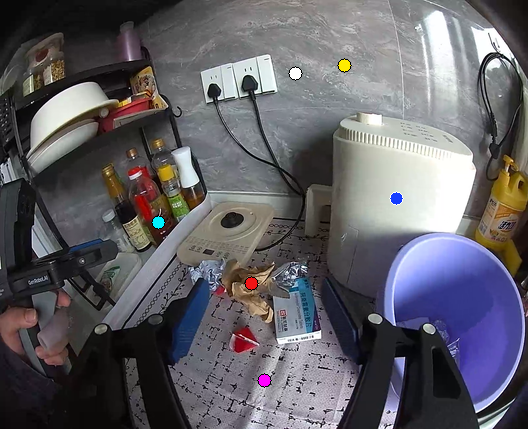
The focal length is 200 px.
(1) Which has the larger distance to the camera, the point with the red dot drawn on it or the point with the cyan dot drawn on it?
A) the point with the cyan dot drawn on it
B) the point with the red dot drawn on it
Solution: A
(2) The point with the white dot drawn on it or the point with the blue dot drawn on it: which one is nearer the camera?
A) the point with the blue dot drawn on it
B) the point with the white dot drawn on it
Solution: A
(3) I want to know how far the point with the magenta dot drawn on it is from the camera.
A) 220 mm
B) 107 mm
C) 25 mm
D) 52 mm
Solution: A
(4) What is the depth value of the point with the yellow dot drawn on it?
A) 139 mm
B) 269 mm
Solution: B
